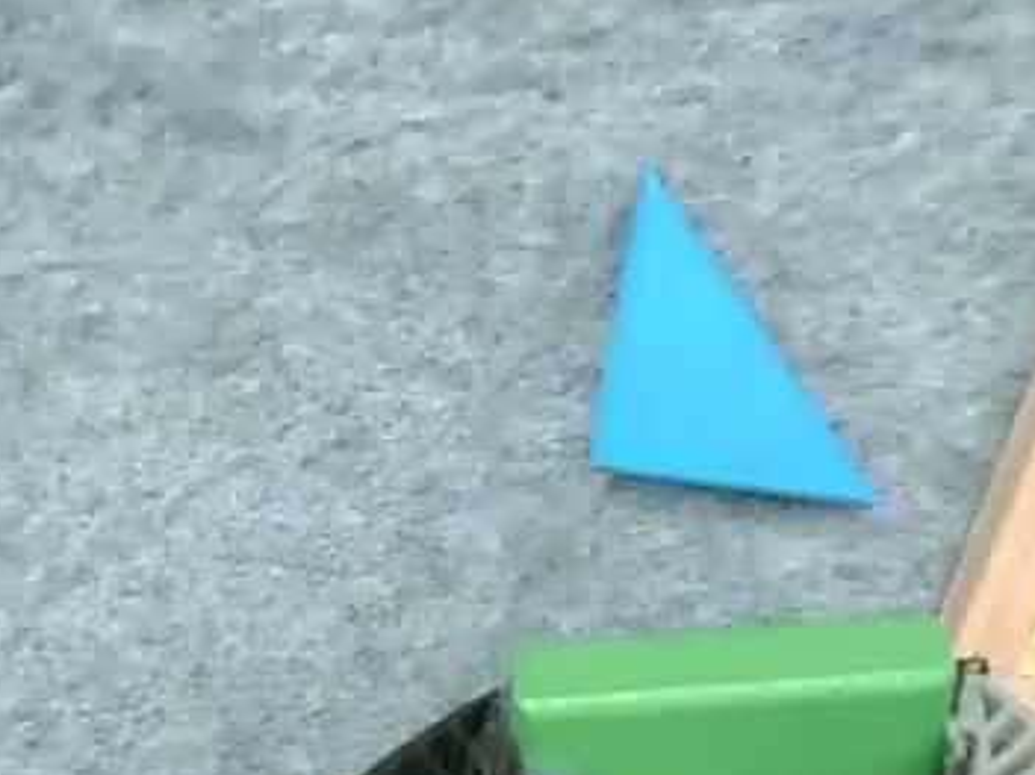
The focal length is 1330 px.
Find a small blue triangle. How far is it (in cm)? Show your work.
Pixel: (700, 402)
Opposite edges: (595, 449), (766, 334)
Apparent size = √((766 − 595)² + (449 − 334)²) = 206 px
Actual size ≈ 2.3 cm
Distance = focal length × actual size ÷ apparent size = 1330 × 2.3 ÷ 206 = 14.8 cm
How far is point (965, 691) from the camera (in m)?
0.12
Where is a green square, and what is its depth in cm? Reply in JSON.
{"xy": [750, 770], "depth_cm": 12.2}
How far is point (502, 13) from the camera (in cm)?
14.0
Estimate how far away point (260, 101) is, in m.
0.14
